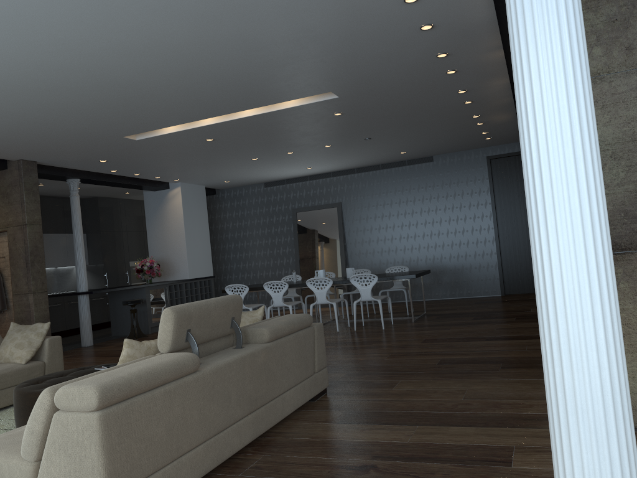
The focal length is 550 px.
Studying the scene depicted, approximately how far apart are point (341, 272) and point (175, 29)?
836cm

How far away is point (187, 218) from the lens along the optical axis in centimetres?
1182

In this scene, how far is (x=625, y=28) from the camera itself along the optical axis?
3076mm

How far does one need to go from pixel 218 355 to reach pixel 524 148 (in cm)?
261

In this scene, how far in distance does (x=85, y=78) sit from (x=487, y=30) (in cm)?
369

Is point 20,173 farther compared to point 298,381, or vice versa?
point 20,173

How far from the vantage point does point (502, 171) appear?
11.1 meters

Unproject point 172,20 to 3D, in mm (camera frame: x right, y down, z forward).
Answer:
(-1084, -1624, 4098)

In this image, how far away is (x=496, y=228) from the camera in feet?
36.3

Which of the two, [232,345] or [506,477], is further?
[232,345]

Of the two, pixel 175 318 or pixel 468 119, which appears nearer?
pixel 175 318

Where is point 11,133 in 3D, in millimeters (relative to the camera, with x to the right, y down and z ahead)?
(-3728, -1280, 6699)

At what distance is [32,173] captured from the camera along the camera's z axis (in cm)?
827

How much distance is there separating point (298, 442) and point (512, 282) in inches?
338

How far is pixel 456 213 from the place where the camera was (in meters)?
11.3

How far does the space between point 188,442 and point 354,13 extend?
329 cm

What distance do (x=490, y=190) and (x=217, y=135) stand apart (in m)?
5.88

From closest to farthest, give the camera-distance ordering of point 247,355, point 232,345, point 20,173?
point 247,355, point 232,345, point 20,173

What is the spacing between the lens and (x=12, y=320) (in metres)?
8.36

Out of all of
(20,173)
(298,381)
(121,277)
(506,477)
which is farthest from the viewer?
(121,277)

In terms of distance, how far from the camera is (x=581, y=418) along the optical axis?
1.23 meters

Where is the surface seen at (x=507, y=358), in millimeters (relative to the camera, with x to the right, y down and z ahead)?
(1797, 1139, 5249)

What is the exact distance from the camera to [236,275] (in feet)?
43.7
